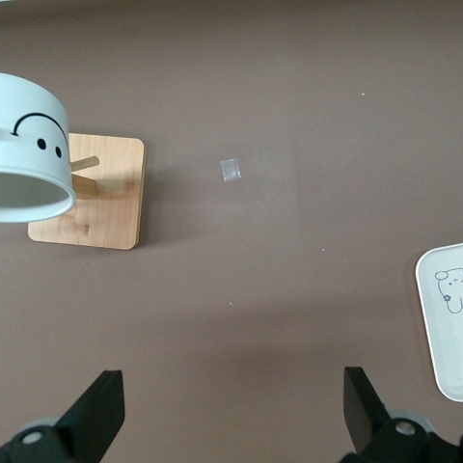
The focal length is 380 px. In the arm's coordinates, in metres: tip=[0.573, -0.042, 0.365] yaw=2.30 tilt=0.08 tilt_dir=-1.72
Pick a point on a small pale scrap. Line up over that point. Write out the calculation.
Small pale scrap: at (230, 166)
Spot straight below the gripper: (266, 272)
Error right in the picture ≈ -0.050 m
Error up in the picture ≈ 0.153 m
Picture right, in the arm's axes = (cos(yaw), sin(yaw)) = (cos(2.30), sin(2.30)) = (-0.666, 0.746)
Picture up, in the arm's axes = (-sin(yaw), cos(yaw)) = (-0.746, -0.666)
Move = error right × picture right + error up × picture up = -0.050 × (-0.666, 0.746) + 0.153 × (-0.746, -0.666) = (-0.081, -0.139) m
Goal = tip + move = (0.573, -0.042) + (-0.081, -0.139) = (0.492, -0.181) m
Length of the move = √((-0.081)² + (-0.139)²) = 0.161 m
Lined up before the move (within 0.02 m)? 0.161 ≥ 0.02, so no
